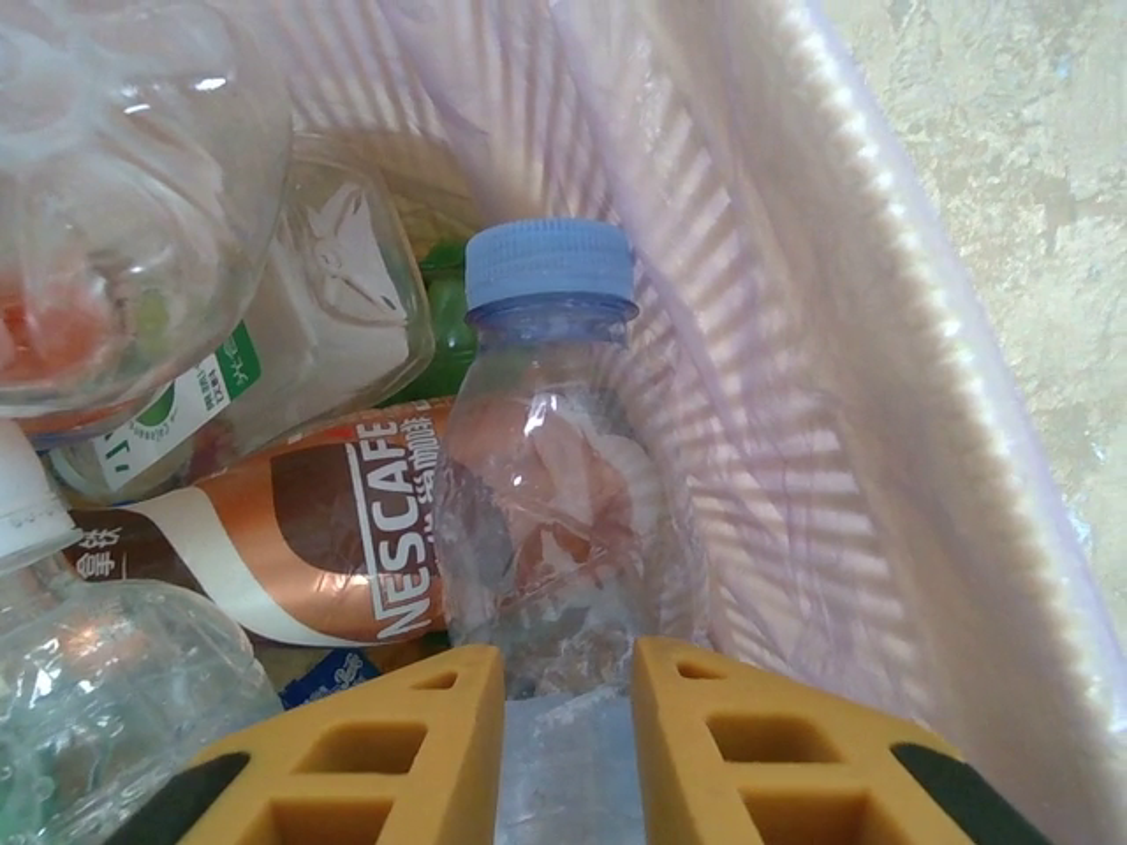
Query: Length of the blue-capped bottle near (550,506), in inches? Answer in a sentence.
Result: I'd say 3.0 in.
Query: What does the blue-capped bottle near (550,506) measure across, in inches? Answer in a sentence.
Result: It measures about 1.4 in.
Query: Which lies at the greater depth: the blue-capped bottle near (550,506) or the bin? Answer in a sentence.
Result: The blue-capped bottle is farther.
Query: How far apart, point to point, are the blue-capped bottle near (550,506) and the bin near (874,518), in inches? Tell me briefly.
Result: Best guess: 1.9 in.
